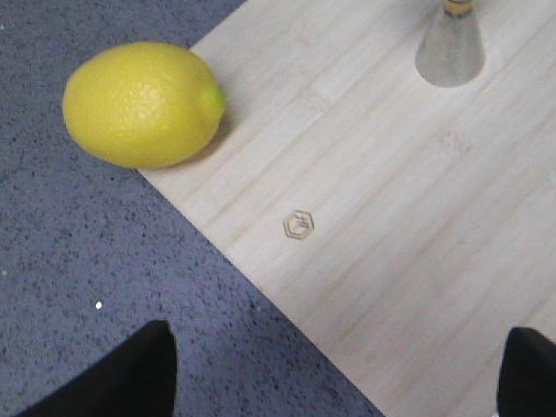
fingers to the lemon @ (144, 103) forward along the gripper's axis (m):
0.168
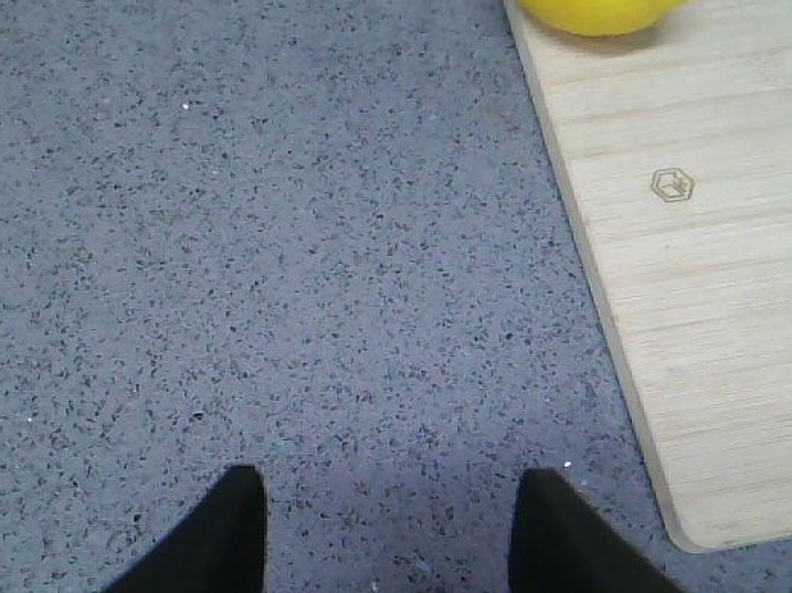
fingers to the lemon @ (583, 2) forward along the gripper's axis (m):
0.230
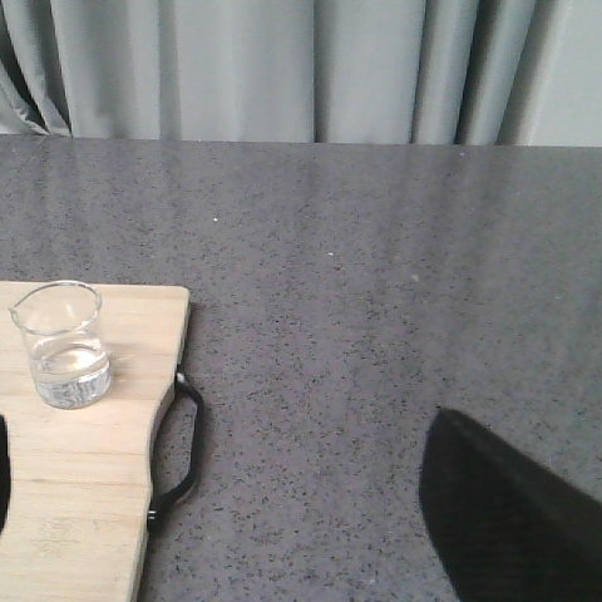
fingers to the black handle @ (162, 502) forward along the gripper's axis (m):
0.154
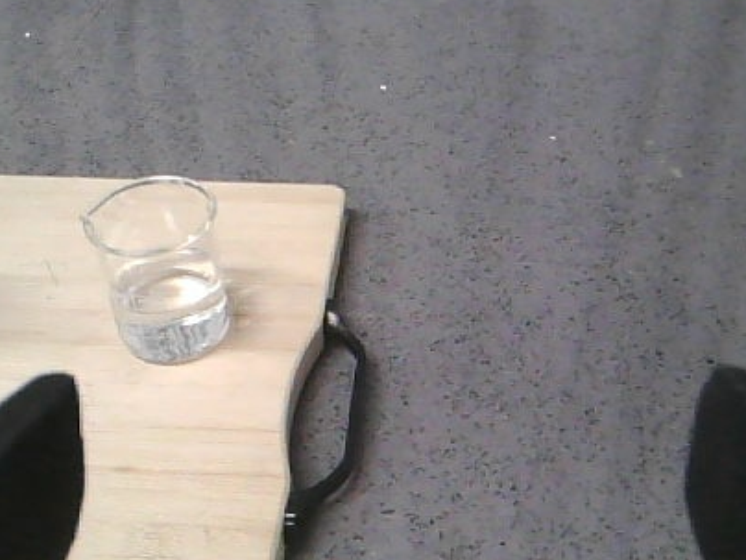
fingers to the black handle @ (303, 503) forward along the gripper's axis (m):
0.154
